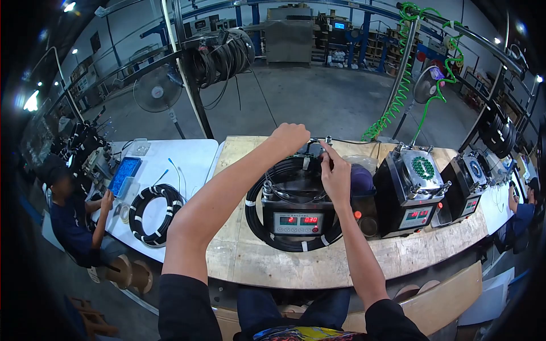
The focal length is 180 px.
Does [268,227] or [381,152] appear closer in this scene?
[268,227]

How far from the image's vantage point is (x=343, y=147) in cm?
92.0

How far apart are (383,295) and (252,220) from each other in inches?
16.13

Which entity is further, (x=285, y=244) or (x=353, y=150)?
(x=353, y=150)

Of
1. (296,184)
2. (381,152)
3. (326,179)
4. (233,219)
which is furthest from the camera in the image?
(381,152)

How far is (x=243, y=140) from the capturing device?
968mm

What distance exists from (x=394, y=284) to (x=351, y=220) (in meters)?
1.353

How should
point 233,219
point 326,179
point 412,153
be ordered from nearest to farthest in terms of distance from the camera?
point 326,179 < point 412,153 < point 233,219

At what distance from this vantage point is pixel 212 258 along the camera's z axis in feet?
1.824

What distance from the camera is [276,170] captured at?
44.1 centimetres

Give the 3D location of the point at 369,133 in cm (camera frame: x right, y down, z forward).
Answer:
(48.1, -14.4, 90.4)

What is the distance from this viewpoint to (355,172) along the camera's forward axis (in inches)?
25.68

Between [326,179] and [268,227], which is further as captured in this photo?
[268,227]

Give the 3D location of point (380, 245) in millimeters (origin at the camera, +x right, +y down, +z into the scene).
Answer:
(394, 357, 574)

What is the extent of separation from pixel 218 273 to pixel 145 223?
50.7cm

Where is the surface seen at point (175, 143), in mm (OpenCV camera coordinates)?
(-735, -104, 1003)

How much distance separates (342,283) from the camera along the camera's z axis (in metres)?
0.493

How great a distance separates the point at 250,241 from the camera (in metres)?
0.606

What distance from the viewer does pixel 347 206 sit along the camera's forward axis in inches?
14.69

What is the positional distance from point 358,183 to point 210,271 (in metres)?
0.683

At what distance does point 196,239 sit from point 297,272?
1.545ft

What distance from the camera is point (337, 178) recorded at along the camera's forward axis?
0.379m

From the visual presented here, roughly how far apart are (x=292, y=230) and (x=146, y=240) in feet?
2.032
